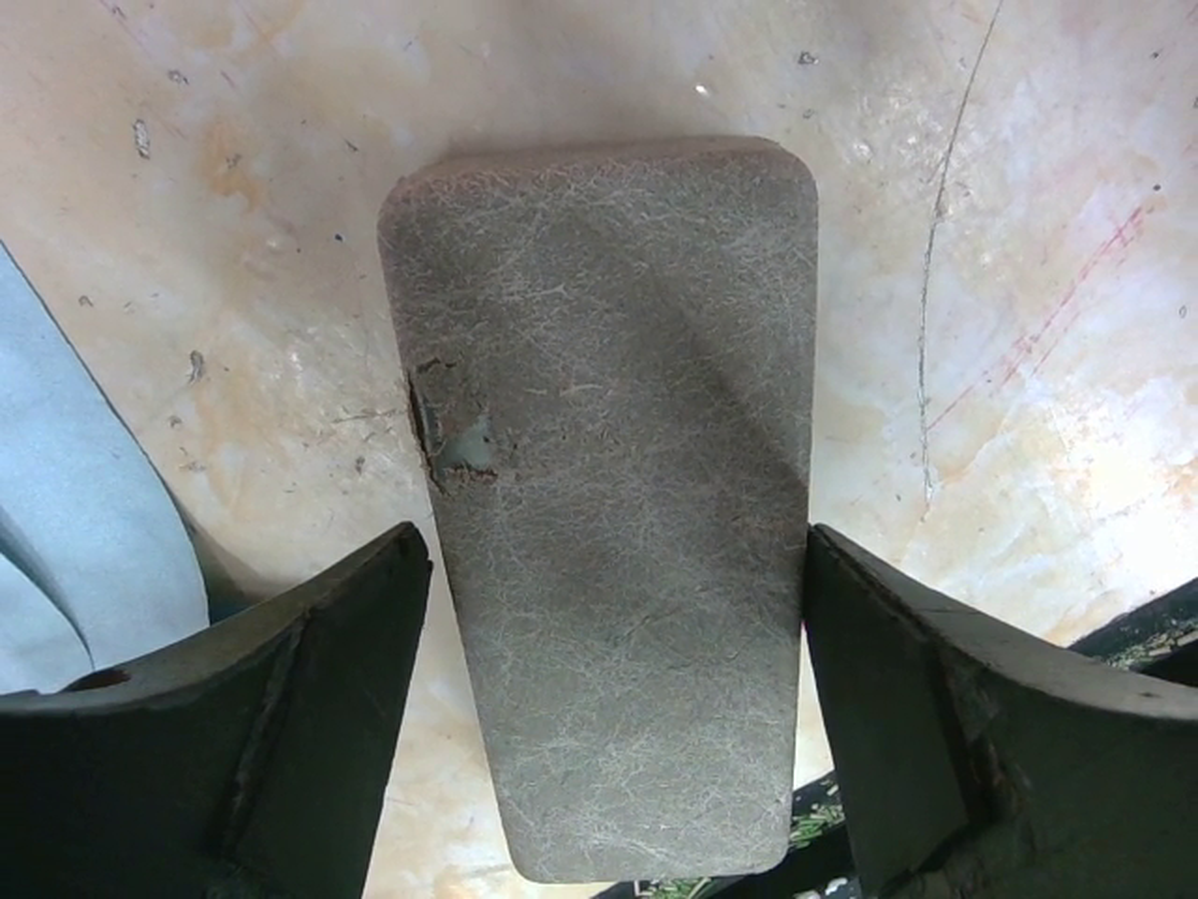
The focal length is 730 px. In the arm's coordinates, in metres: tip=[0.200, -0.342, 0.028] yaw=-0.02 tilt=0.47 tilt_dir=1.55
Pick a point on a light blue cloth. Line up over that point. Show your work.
Light blue cloth: pixel (102, 589)
Where the gripper would land: (613, 544)
Offset right in the image ≈ -0.118 m
Offset up in the image ≈ -0.018 m
Image right, in the arm's axes = (cos(yaw), sin(yaw)) = (cos(-0.02), sin(-0.02)) = (1.000, -0.020)
Image up, in the arm's axes = (-sin(yaw), cos(yaw)) = (0.020, 1.000)
Move = offset right × image right + offset up × image up = -0.118 × (1.000, -0.020) + (-0.018) × (0.020, 1.000) = (-0.118, -0.016) m
Target = tip + move = (0.200, -0.342) + (-0.118, -0.016) = (0.082, -0.358) m
Length of the move = √((-0.118)² + (-0.016)²) = 0.119 m
Already lined up (within 0.02 m)? 0.119 ≥ 0.02, so no
